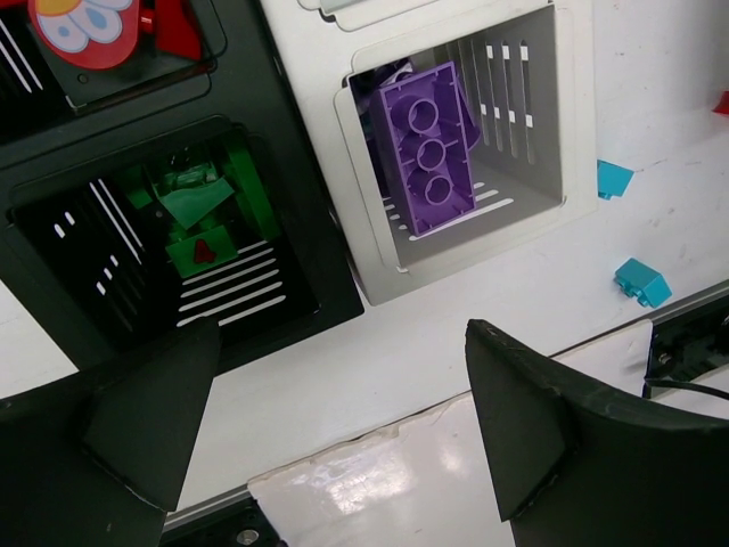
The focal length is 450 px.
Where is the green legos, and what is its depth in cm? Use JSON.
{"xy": [196, 203], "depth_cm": 22.1}
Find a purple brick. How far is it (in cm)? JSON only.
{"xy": [427, 149], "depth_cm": 18.7}
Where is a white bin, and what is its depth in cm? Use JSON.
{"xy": [535, 114], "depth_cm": 17.6}
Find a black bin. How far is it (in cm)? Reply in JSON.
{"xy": [68, 296], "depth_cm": 14.8}
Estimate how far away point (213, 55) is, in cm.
12.7
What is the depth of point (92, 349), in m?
0.159
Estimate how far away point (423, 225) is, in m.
0.198
